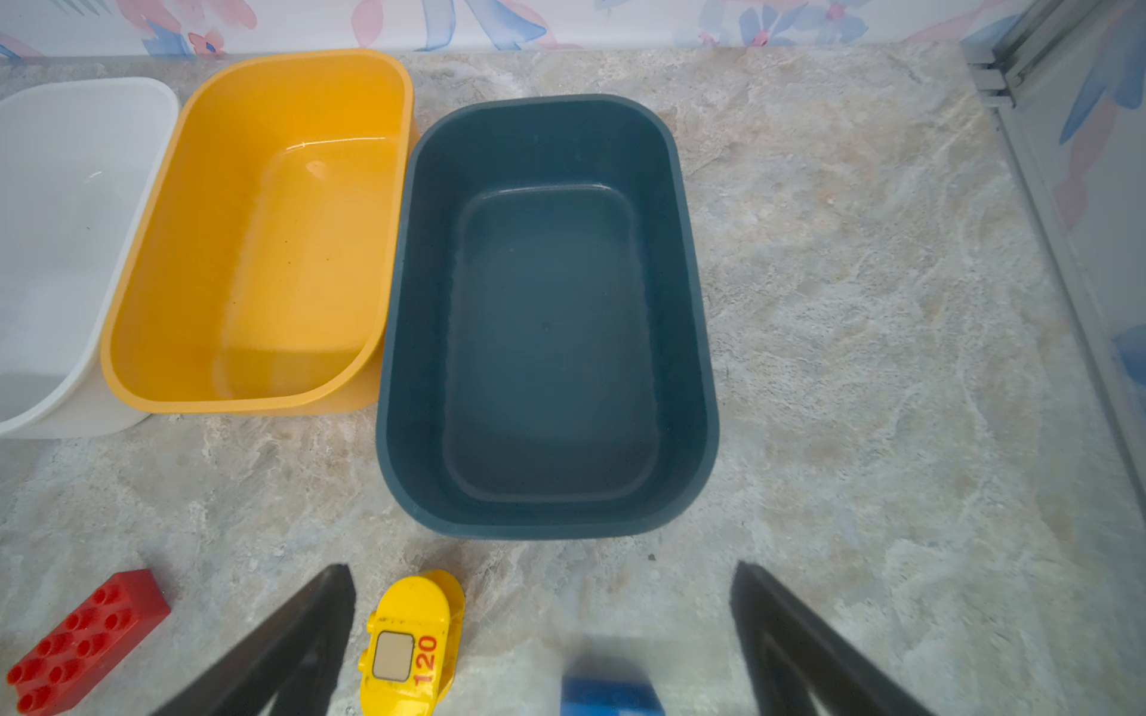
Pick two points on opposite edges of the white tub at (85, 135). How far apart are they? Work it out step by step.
True size ≈ 24.3 cm
Edges: (89, 80), (89, 435)
Apparent size = 435 - 80 = 355 px
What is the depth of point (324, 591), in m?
0.083
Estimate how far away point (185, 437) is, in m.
0.271
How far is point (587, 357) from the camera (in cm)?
26.6
